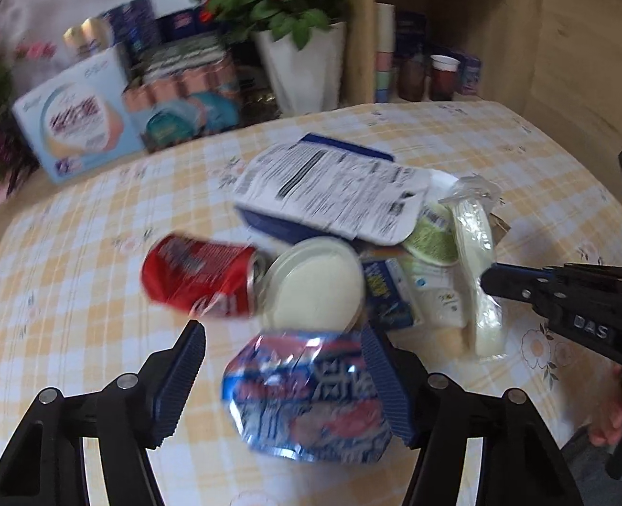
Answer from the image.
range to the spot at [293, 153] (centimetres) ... 28.7
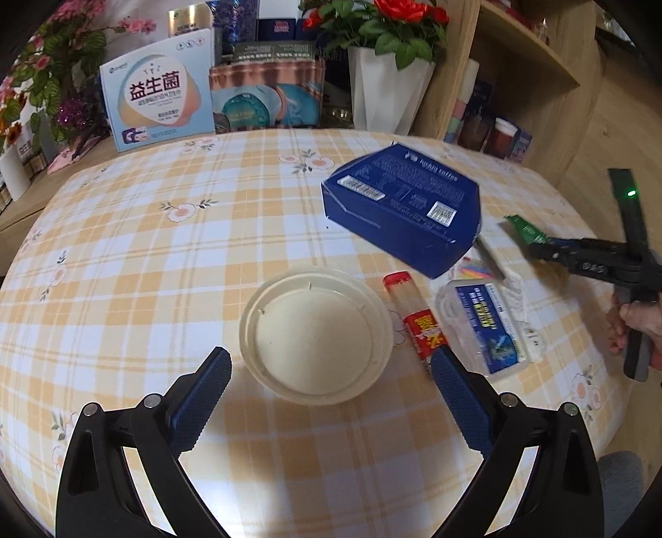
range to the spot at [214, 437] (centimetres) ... 11.1
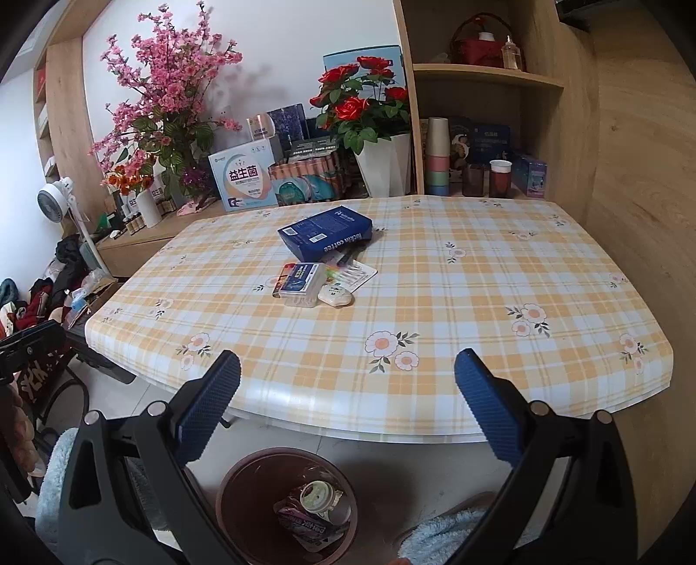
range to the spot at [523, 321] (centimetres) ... 29.4
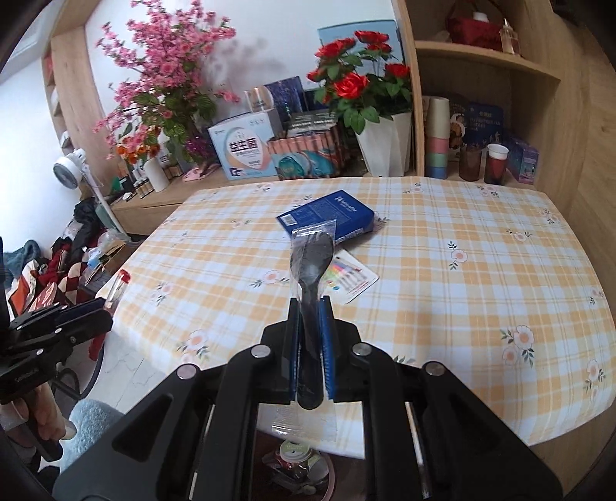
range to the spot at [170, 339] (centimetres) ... 33.2
